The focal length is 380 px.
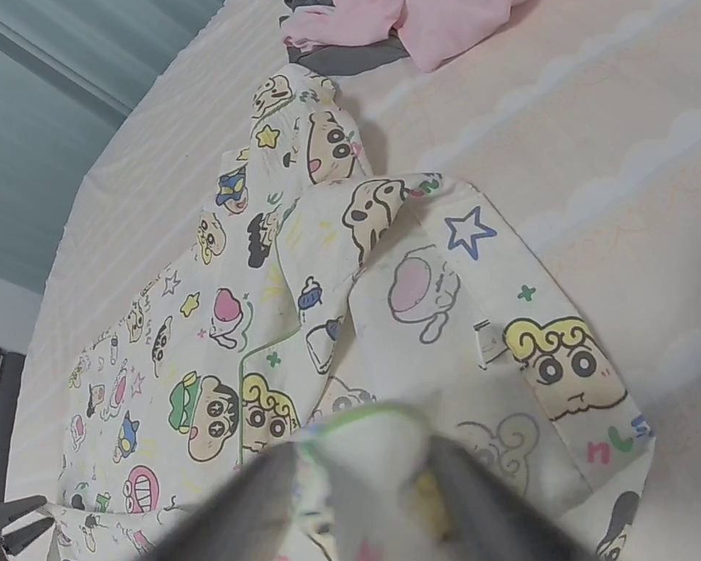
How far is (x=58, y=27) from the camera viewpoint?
3.364ft

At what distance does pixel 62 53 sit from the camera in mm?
1106

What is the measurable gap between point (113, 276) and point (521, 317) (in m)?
0.57

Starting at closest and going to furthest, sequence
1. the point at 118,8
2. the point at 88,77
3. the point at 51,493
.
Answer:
1. the point at 51,493
2. the point at 118,8
3. the point at 88,77

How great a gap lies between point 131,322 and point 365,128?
1.057 feet

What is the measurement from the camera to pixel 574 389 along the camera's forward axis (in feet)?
0.40

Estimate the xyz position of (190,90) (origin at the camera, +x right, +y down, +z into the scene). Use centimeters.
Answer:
(-32.6, -37.9, 67.2)

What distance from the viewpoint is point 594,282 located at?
0.14 m

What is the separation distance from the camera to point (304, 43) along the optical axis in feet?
1.11

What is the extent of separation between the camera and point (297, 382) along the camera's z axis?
207 mm

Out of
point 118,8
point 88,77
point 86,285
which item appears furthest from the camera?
point 88,77

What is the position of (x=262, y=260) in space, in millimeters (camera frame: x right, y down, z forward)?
(-63, -14, 265)

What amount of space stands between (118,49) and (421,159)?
1583 mm

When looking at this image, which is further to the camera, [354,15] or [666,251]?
[354,15]

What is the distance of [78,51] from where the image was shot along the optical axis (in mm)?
1125

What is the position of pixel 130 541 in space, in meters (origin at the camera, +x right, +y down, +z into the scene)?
(-0.185, 0.224, 0.259)

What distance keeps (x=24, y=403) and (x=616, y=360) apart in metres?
1.12

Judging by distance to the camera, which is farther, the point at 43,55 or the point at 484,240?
the point at 43,55

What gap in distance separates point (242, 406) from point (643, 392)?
19.2cm

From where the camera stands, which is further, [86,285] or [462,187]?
[86,285]

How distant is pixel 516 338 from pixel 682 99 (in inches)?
5.44

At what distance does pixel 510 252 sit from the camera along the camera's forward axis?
0.511ft

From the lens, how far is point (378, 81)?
0.899 feet
